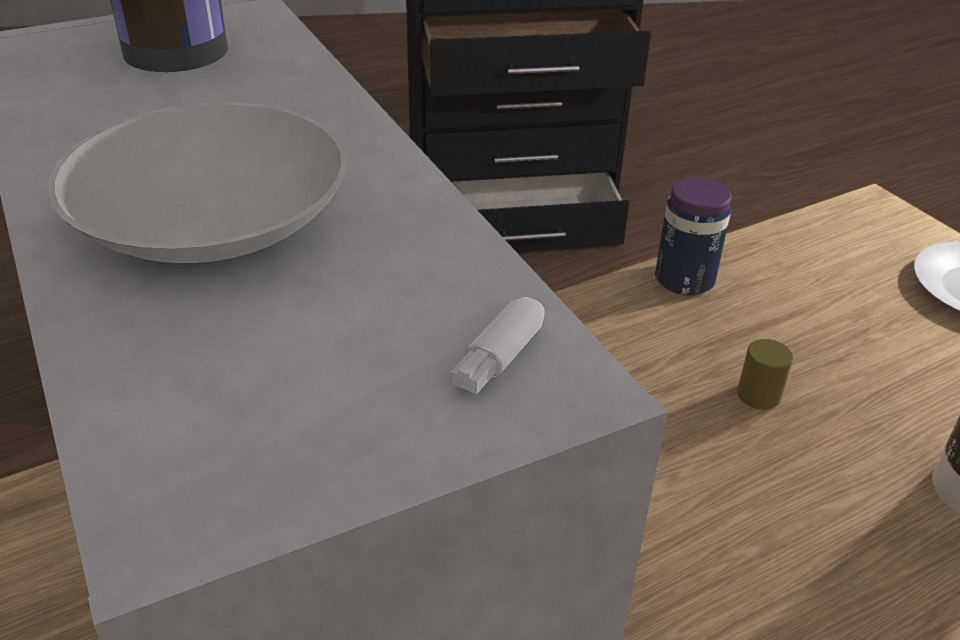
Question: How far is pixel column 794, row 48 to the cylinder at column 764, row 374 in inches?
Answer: 116.4 inches

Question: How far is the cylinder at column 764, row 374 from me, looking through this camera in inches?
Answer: 39.0 inches

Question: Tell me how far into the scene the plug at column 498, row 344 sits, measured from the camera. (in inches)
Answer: 14.8 inches

